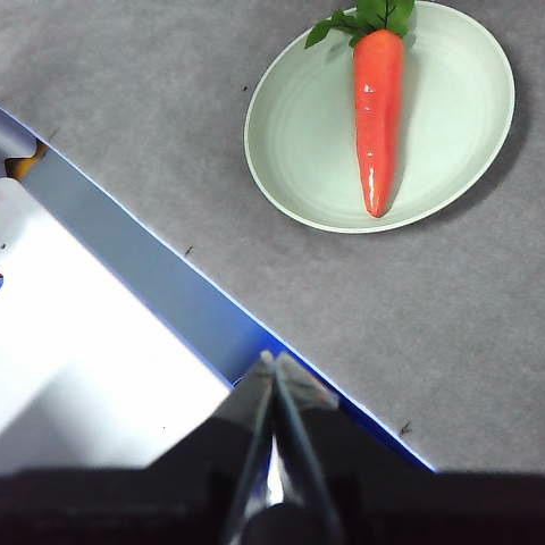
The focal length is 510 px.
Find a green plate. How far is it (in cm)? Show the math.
Pixel: (457, 73)
Opposite edges: (248, 158), (513, 85)
Size in the image = √((513 - 248)² + (158 - 85)²) = 275 px
Actual size ≈ 19.8 cm
Depth = focal length × actual size / size in the image = 510 × 19.8 / 275 = 36.7 cm
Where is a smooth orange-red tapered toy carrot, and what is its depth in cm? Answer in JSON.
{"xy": [376, 27], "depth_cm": 39.3}
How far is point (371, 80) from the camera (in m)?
0.372
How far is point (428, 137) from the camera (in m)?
0.381
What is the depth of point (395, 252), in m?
0.365
